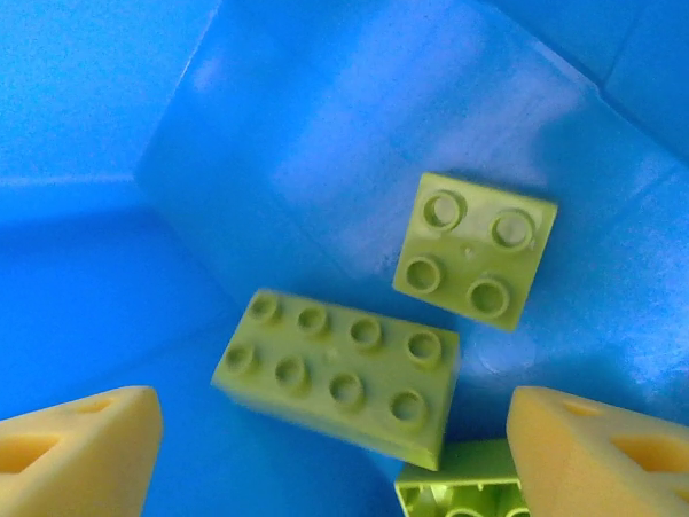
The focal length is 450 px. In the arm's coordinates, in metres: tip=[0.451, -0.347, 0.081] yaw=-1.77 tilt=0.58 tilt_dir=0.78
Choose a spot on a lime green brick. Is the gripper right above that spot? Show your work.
Lime green brick: pixel (363, 378)
Going straight down, the gripper lands at: (389, 360)
Gap right in the image ≈ -0.006 m
Gap up in the image ≈ -0.005 m
Image right, in the arm's axes = (cos(yaw), sin(yaw)) = (cos(-1.77), sin(-1.77)) = (-0.198, -0.980)
Image up, in the arm's axes = (-sin(yaw), cos(yaw)) = (0.980, -0.198)
Move = gap right · image right + gap up · image up = -0.006 · (-0.198, -0.980) + (-0.005) · (0.980, -0.198) = (-0.004, 0.007) m
Target = tip + move = (0.451, -0.347) + (-0.004, 0.007) = (0.447, -0.340) m
Distance to move = √((-0.004)² + 0.007²) = 0.008 m
Lined up (within 0.02 m)? 0.008 < 0.02, so yes
